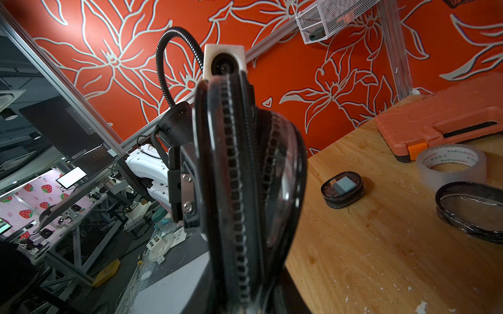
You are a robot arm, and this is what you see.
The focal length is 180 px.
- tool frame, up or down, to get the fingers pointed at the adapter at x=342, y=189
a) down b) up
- a)
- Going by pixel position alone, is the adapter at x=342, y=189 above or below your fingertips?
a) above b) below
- a)
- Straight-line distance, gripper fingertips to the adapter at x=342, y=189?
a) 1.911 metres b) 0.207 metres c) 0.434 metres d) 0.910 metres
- c)
